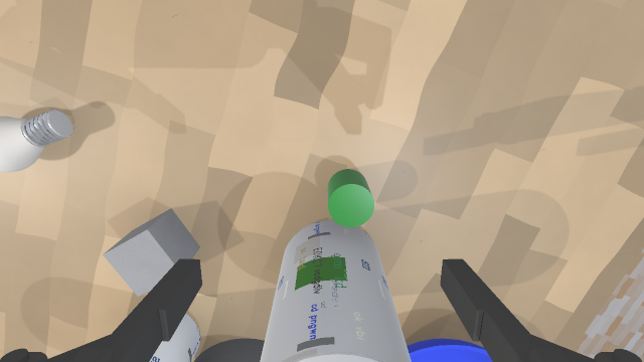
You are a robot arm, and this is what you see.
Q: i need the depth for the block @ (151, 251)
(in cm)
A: Estimated at 20.4cm.
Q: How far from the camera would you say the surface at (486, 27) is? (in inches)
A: Roughly 7.8in.
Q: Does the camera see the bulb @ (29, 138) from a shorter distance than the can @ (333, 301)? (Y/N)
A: N.
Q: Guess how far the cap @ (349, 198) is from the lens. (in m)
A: Depth: 0.195m.
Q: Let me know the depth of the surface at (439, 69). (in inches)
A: 8.0in or so.
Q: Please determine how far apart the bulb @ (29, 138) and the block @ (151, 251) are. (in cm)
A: Roughly 9.1cm in a straight line.
